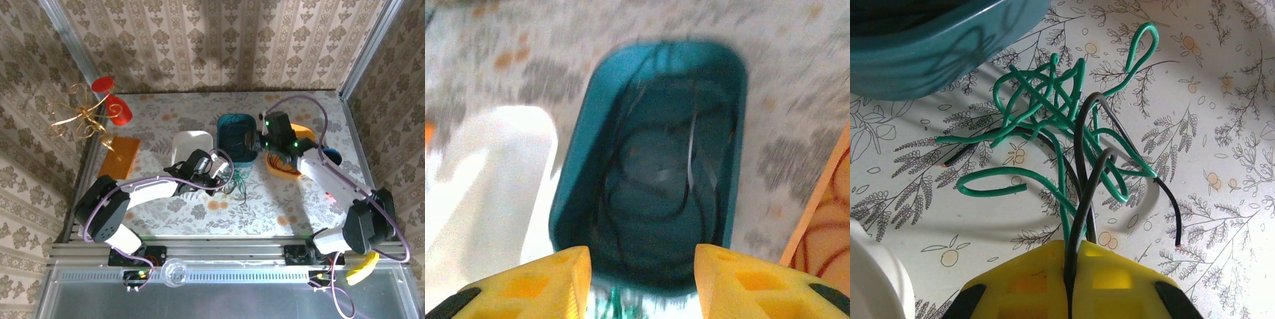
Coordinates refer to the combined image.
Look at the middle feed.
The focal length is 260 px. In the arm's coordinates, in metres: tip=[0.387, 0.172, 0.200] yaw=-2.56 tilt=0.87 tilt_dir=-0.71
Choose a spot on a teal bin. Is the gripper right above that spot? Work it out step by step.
Teal bin: pixel (584, 166)
Where the gripper would land: (698, 262)
Offset right in the picture ≈ -0.108 m
Offset up in the picture ≈ 0.100 m
Picture right, in the arm's axes = (cos(yaw), sin(yaw)) = (cos(-2.56), sin(-2.56)) = (-0.836, -0.549)
Picture up, in the arm's axes = (-sin(yaw), cos(yaw)) = (0.549, -0.836)
Move = offset right × picture right + offset up × picture up = -0.108 × (-0.836, -0.549) + 0.100 × (0.549, -0.836) = (0.145, -0.024) m
New position = tip + move = (0.387, 0.172) + (0.145, -0.024) = (0.532, 0.148) m
Distance to move = √(0.145² + (-0.024)²) = 0.147 m
Lined up (within 0.02 m)? 0.147 ≥ 0.02, so no
